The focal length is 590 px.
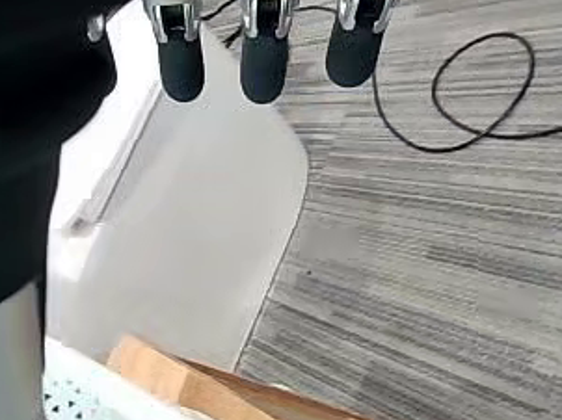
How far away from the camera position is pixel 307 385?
831 mm

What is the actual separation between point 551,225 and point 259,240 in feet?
1.420

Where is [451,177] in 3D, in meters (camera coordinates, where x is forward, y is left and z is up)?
(0.828, -0.226, 0.043)

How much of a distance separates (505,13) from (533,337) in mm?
472

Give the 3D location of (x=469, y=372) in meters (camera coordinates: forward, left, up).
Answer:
(0.701, -0.214, -0.188)

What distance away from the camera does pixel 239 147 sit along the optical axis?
3.052 feet

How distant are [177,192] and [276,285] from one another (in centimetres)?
22.8

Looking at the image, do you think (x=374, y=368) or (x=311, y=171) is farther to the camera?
(x=311, y=171)

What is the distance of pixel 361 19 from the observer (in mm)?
165

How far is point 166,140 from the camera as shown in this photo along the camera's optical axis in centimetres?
82.6

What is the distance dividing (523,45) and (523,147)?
0.523ft

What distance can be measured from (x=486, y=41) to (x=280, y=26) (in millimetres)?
797

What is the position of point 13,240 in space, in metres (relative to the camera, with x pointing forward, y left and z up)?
(0.072, 0.034, -0.004)

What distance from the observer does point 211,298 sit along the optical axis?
3.017 feet

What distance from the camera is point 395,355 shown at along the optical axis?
767 millimetres

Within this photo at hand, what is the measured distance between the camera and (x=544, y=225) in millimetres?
723

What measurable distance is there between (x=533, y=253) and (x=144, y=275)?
1.634ft

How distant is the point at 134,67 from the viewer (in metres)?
0.774

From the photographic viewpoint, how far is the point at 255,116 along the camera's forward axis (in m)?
0.950
